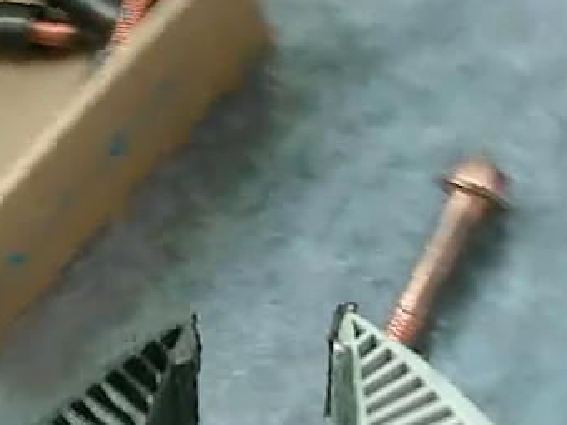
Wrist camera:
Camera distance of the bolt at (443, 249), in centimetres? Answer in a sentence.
It's roughly 20.8 cm from the lens.

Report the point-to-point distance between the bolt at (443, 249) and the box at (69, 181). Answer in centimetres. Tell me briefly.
Close to 10.7 cm.

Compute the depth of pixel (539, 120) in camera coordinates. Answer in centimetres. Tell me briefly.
22.0 cm from the camera.

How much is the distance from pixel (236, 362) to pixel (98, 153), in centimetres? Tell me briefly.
approx 7.3 cm

